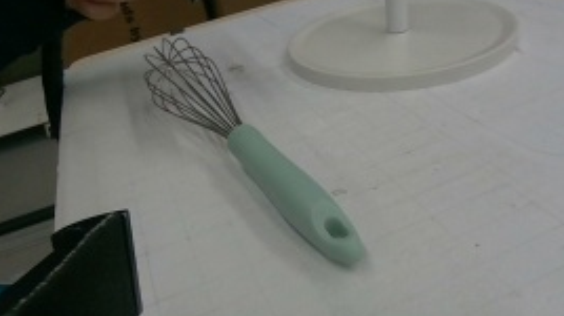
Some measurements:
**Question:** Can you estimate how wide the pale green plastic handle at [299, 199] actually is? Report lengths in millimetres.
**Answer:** approximately 24 mm

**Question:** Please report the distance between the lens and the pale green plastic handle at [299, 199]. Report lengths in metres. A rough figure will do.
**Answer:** approximately 0.23 m

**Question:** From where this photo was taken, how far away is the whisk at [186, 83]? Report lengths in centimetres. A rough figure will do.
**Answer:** approximately 43 cm

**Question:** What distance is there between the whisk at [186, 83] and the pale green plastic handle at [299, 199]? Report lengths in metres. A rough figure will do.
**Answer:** approximately 0.26 m

